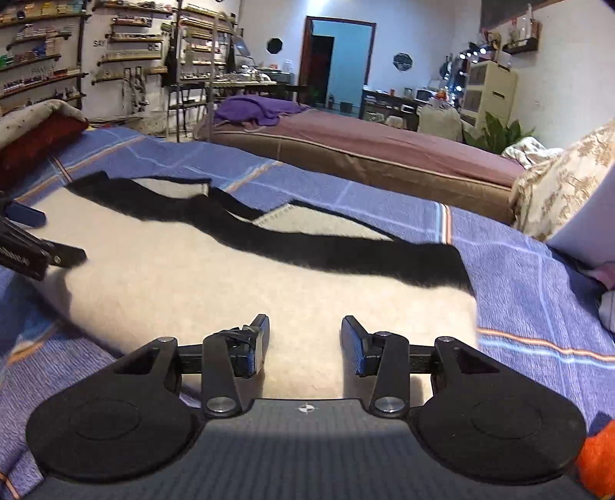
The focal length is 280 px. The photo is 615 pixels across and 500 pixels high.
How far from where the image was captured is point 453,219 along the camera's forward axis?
382 mm

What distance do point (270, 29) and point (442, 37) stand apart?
281.3cm

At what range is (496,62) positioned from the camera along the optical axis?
1.697 m

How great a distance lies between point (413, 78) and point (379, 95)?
673 mm

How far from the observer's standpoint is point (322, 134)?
0.850 metres

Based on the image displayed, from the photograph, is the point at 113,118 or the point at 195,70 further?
the point at 195,70

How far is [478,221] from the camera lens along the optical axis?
376 millimetres

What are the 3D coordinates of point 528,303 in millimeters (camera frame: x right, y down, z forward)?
(252, 59, 252)

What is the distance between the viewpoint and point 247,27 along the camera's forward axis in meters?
3.749

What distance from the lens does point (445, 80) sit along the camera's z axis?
10.663ft

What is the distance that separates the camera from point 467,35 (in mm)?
2489

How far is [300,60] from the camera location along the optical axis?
3.916 meters

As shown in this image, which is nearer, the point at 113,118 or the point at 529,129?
the point at 529,129

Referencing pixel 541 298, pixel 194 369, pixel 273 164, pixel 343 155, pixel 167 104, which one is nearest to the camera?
pixel 194 369

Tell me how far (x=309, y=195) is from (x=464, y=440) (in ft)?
1.286

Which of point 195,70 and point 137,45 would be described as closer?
point 137,45

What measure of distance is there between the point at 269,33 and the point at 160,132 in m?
2.658

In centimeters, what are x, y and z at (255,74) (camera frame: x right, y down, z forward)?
(-62.4, -209.8, 289.2)

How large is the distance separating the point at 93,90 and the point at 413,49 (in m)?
4.379

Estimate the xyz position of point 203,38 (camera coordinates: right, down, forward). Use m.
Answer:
(-1.517, -3.122, 3.120)

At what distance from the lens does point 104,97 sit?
2.020 metres

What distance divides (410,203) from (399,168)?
1.358 ft

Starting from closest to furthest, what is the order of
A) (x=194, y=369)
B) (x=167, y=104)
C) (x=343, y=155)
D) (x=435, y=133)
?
(x=194, y=369)
(x=343, y=155)
(x=435, y=133)
(x=167, y=104)
